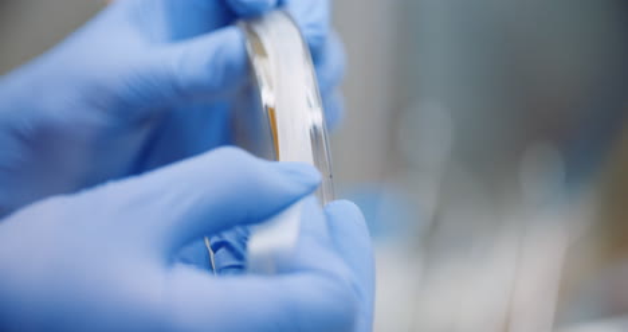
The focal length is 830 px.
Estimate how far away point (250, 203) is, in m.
0.220
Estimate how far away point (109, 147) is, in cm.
30.4
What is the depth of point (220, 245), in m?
0.258
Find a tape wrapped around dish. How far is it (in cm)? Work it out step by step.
Position in the image: (282, 127)
Opposite edges: (279, 11), (279, 266)
Apparent span = 266 - 11 = 255 px
Real span ~ 8.0 cm
Distance from the camera = focal length * real span / apparent span = 830 * 8.0 / 255 = 26.0 cm
